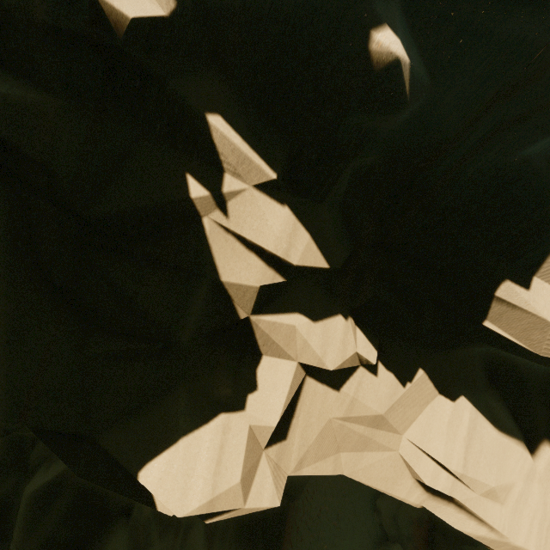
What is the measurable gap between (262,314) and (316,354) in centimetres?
100

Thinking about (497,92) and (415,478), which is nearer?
(497,92)

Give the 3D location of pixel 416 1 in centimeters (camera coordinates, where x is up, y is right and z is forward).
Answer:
(195, 101, 196)

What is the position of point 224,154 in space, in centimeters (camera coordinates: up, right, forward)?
(119, -49, 270)

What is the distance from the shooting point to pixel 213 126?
2.58m

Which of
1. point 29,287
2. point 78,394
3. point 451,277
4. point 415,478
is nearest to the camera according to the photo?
point 29,287

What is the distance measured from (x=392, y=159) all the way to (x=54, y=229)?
378cm

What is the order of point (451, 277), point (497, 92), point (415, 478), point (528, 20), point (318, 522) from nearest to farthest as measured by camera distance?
1. point (528, 20)
2. point (497, 92)
3. point (451, 277)
4. point (415, 478)
5. point (318, 522)

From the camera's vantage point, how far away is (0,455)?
8.07m

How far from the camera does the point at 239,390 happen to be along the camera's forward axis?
3779 millimetres

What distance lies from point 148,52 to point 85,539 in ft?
36.2

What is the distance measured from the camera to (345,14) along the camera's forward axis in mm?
1845

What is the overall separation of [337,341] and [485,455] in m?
4.14

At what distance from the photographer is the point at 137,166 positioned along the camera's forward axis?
2.66 meters

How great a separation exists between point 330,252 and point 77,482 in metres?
8.94

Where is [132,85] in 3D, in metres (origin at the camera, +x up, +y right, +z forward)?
(1.71, -1.28, 2.48)

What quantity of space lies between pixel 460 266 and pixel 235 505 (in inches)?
170

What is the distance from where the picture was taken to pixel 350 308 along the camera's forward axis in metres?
4.02

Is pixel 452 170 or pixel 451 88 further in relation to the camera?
pixel 452 170

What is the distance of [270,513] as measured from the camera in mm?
11984

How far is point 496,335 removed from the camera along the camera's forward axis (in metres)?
3.99

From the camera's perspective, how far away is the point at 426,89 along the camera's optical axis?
2.10m
